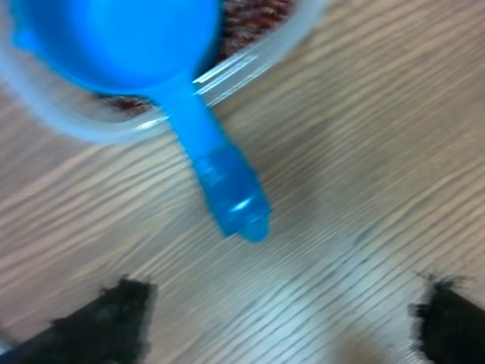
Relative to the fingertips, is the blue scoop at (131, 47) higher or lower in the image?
The blue scoop at (131, 47) is higher in the image.
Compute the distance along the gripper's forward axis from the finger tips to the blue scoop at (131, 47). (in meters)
Around 0.131 m to go.
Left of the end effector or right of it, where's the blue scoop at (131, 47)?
Left, no doubt.
